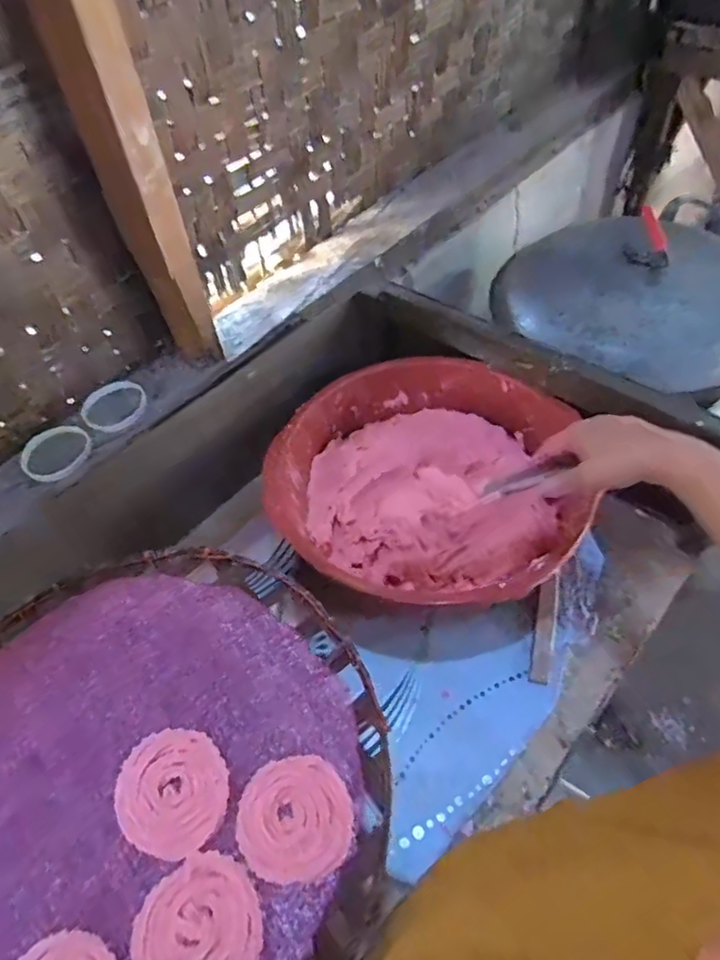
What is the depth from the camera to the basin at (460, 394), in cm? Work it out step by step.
Edge pixels: (263, 497), (602, 497)
Actual size across the view ≈ 42.7 cm
Size in pixels = 602 - 263 = 339 px
Focal length ≈ 600 px
Distance from the camera = focal length · actual size / size in pixels = 600 · 42.7 / 339 = 75.6 cm
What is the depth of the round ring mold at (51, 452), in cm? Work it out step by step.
Edge pixels: (20, 454), (90, 454)
Actual size across the view ≈ 9.4 cm
Size in pixels = 90 - 20 = 70 px
Distance from the camera = focal length · actual size / size in pixels = 600 · 9.4 / 70 = 80.6 cm
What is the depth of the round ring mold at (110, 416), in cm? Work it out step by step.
Edge pixels: (81, 407), (147, 407)
Actual size across the view ≈ 9.2 cm
Size in pixels = 147 - 81 = 66 px
Distance from the camera = focal length · actual size / size in pixels = 600 · 9.2 / 66 = 83.6 cm
